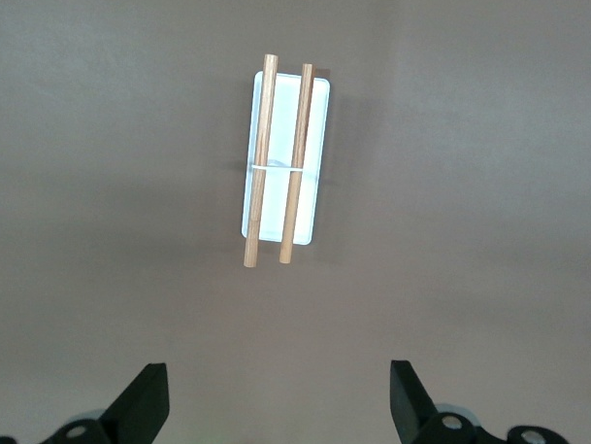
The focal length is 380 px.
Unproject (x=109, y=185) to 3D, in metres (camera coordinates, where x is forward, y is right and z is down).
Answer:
(0.565, -0.277, -0.055)

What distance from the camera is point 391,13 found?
50.1cm

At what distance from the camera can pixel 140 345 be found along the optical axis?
62.0 centimetres

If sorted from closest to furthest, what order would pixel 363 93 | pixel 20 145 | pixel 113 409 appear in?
pixel 113 409 → pixel 363 93 → pixel 20 145

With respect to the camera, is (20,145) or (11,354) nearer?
(20,145)

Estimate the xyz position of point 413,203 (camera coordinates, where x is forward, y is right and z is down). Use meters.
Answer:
(0.553, 0.176, -0.027)

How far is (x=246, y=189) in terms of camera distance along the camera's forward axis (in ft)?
1.820

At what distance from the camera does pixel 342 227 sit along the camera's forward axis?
1.854 feet

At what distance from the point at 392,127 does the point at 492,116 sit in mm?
141

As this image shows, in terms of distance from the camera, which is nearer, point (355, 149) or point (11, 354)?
point (355, 149)

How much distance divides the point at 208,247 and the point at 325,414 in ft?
1.144

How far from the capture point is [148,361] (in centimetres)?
62.6

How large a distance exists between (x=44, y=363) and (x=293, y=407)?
426mm

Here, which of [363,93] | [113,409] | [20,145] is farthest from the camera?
[20,145]

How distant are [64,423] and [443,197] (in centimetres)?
74.1

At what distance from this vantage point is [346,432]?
25.24 inches

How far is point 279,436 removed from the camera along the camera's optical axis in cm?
64.8

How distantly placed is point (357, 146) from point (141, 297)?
0.411 meters

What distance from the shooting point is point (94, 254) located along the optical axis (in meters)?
0.589

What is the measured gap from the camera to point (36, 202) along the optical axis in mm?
575

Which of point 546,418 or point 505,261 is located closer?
point 505,261

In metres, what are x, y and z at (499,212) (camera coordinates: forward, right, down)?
(0.550, 0.304, -0.014)

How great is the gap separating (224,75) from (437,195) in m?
0.350
